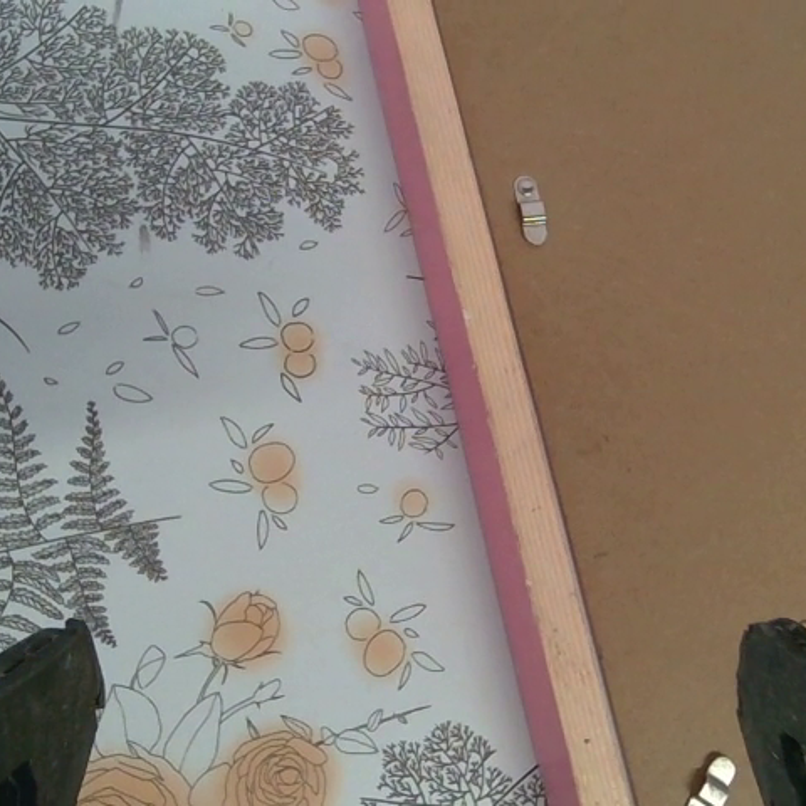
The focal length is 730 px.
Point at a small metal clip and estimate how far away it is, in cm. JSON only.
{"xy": [529, 197], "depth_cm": 23.9}
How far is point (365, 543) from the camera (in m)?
0.205
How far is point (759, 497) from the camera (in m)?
0.240
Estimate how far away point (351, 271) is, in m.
0.220
